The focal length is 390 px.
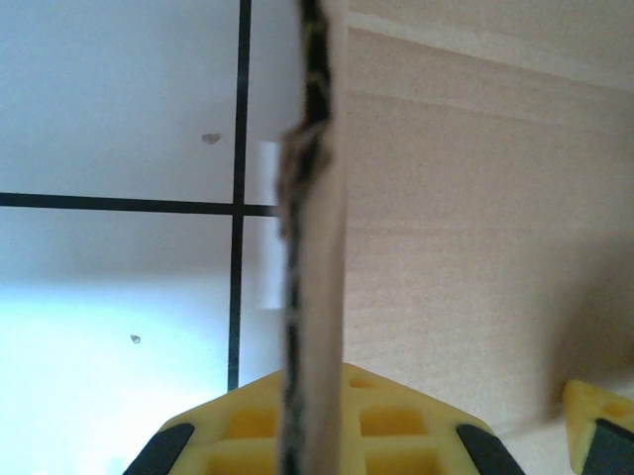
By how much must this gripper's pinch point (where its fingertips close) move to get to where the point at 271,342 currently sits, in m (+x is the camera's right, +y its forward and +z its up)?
(-0.017, 0.051, -0.004)

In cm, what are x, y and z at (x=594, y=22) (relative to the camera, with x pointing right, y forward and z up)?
(13.2, 18.3, 10.3)

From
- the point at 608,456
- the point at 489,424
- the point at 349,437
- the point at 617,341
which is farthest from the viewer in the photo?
the point at 617,341

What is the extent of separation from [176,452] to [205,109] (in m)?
0.11

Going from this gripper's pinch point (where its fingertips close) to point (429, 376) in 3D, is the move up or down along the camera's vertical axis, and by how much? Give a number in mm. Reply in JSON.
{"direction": "down", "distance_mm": 25}

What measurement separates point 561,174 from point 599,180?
2.7cm

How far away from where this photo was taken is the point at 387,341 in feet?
0.53

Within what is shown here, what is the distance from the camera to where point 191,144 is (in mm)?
129

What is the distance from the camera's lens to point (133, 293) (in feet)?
0.42

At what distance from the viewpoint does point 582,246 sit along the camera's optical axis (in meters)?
0.19

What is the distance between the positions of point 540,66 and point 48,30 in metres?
0.19

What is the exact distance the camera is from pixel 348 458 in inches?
2.18

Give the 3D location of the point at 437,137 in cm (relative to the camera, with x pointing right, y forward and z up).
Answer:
(5.0, 16.0, 4.2)

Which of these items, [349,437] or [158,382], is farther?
[158,382]

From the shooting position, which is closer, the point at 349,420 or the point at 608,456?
the point at 349,420

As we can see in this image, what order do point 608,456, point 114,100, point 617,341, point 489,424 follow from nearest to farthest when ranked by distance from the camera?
point 114,100
point 608,456
point 489,424
point 617,341

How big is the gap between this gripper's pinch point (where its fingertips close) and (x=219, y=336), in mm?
57

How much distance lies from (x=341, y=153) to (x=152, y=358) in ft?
0.32

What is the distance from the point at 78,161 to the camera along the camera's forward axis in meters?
0.12

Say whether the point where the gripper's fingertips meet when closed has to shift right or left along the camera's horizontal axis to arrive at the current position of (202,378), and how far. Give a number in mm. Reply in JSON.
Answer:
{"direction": "left", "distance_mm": 41}

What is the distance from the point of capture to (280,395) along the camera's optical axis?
0.242ft

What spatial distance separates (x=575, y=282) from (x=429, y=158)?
10.5 cm

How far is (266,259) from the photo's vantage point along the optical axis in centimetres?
14.1

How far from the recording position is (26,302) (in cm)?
11.8

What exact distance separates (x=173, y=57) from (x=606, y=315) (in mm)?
236

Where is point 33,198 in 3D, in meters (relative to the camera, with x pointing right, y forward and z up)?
(-0.084, 0.116, 0.012)

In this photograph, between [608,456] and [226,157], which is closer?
[226,157]
